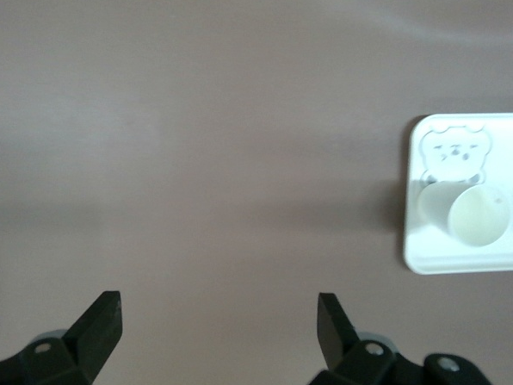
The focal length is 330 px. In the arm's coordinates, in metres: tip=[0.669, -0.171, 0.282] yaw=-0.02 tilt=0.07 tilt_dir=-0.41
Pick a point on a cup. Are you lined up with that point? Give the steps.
Cup: at (473, 213)
Spot straight below the gripper: (219, 207)
Offset right in the picture ≈ 0.312 m
Offset up in the picture ≈ -0.005 m
Picture right, in the arm's axes = (cos(yaw), sin(yaw)) = (cos(-0.02), sin(-0.02)) = (1.000, -0.020)
Picture up, in the arm's axes = (-sin(yaw), cos(yaw)) = (0.020, 1.000)
Move = offset right × picture right + offset up × picture up = 0.312 × (1.000, -0.020) + (-0.005) × (0.020, 1.000) = (0.312, -0.011) m
Goal = tip + move = (0.669, -0.171) + (0.312, -0.011) = (0.981, -0.182) m
Length of the move = √(0.312² + (-0.011)²) = 0.312 m
Lined up (within 0.02 m)? 0.312 ≥ 0.02, so no
